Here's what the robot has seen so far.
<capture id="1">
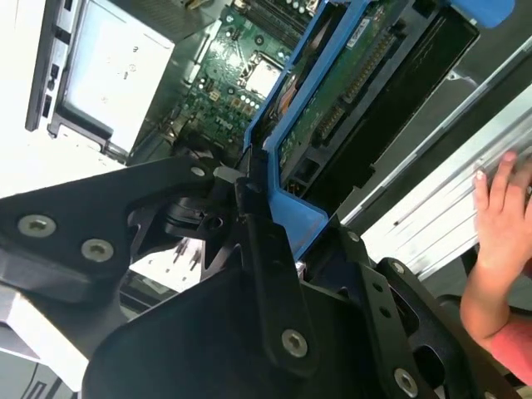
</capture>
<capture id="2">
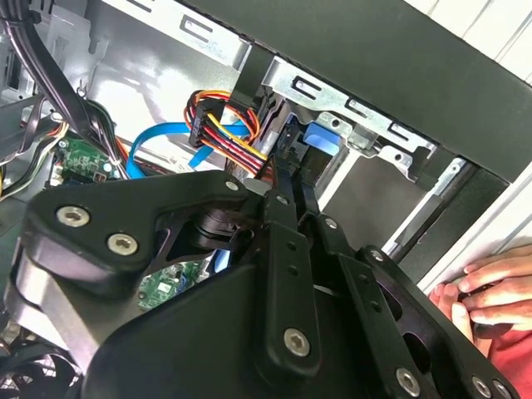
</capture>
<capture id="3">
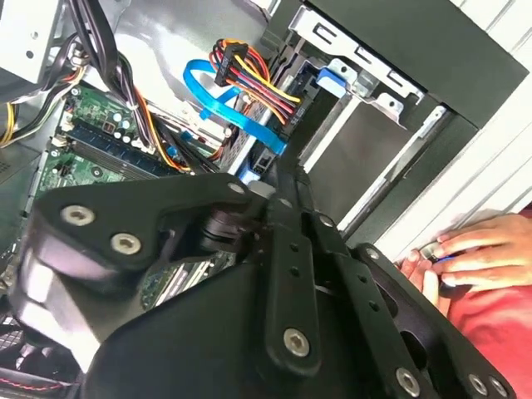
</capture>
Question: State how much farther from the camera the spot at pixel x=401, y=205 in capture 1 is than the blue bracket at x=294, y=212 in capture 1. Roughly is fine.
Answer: 42 cm

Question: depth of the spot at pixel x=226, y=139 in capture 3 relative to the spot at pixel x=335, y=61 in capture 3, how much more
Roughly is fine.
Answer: 10 cm

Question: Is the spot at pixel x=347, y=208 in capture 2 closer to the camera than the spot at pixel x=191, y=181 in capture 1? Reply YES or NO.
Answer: NO

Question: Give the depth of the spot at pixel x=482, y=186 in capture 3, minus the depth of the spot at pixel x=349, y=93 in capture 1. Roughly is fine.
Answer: 29 cm

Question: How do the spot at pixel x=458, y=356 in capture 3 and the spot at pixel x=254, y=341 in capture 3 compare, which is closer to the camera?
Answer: The spot at pixel x=254, y=341 in capture 3

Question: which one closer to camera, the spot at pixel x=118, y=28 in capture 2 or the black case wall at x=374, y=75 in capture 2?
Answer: The black case wall at x=374, y=75 in capture 2

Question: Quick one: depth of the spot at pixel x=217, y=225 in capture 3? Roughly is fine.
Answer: 11 cm

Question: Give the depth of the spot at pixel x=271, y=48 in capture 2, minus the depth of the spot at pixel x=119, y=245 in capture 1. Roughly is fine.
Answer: 5 cm

